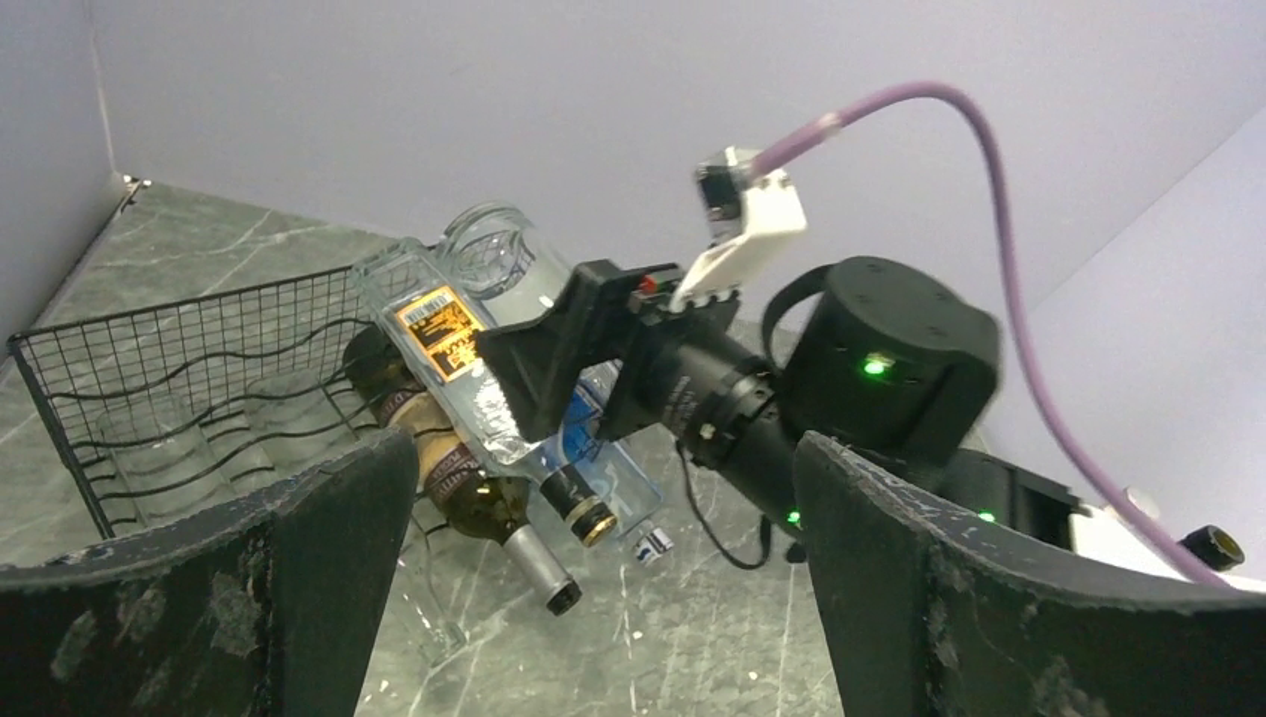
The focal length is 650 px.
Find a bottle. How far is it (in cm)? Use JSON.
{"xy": [476, 499], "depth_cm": 50.7}
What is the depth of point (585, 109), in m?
0.682
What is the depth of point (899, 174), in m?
0.775
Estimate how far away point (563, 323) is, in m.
0.294
